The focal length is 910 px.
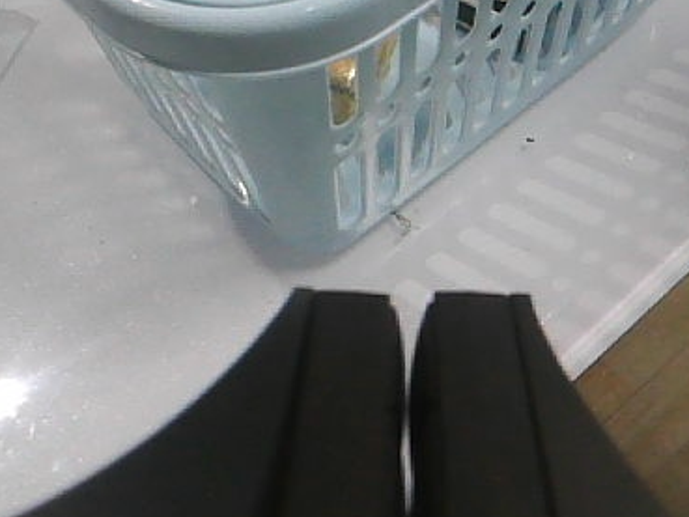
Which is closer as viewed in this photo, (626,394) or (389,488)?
(389,488)

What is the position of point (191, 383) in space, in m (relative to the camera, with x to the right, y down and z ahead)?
(-0.062, 0.050, 0.389)

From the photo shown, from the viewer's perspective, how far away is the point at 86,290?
0.416 m

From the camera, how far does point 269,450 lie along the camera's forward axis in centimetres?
8.2

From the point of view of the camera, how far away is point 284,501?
79mm

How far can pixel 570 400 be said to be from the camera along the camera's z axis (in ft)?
0.305

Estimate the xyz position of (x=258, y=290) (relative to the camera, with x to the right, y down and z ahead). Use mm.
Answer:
(-37, 13, 407)

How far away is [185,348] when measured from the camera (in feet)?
1.305

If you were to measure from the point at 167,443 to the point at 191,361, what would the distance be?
315 mm

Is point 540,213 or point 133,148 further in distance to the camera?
point 133,148

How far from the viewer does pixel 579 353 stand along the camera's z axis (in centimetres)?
37.8

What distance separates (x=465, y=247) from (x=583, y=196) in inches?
2.38

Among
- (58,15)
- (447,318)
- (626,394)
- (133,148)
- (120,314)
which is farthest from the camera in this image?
(626,394)

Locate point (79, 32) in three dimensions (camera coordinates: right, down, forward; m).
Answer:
(-0.142, -0.121, 0.494)

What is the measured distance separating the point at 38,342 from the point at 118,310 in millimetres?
34

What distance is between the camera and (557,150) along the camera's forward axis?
1.400 ft

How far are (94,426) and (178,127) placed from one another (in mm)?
128

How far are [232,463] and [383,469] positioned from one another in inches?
0.52

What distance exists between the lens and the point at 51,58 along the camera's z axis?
1.596 feet

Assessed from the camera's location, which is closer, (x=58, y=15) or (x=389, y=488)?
(x=389, y=488)

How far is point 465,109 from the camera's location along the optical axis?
381mm

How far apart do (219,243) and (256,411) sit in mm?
336

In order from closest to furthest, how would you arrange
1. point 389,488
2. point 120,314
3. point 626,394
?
1. point 389,488
2. point 120,314
3. point 626,394
